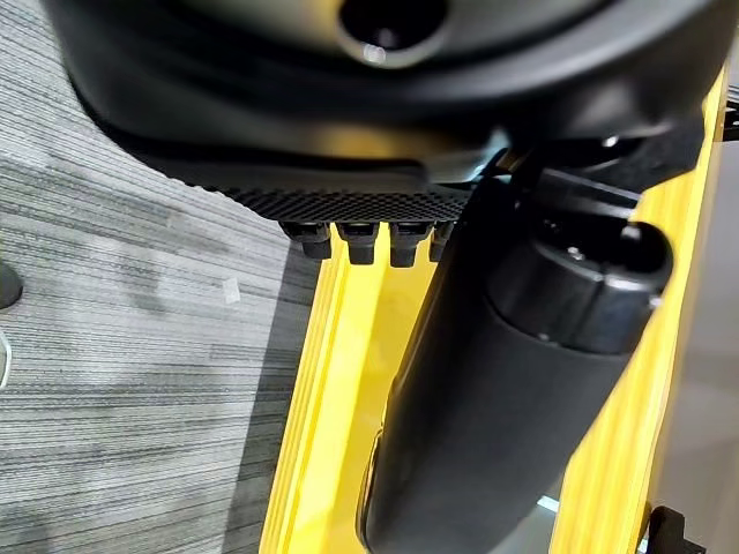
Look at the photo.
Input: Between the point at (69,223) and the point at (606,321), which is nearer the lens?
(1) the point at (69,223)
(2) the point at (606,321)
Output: (2)
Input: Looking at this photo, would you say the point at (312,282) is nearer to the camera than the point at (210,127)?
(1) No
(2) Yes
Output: (1)
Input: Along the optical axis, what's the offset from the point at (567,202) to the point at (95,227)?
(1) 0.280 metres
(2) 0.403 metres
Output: (2)
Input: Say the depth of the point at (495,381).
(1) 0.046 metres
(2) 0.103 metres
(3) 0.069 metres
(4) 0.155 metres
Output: (3)
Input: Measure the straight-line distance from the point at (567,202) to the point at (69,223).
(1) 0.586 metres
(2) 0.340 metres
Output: (1)
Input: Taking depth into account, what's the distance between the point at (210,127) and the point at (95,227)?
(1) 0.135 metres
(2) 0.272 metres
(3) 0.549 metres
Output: (3)
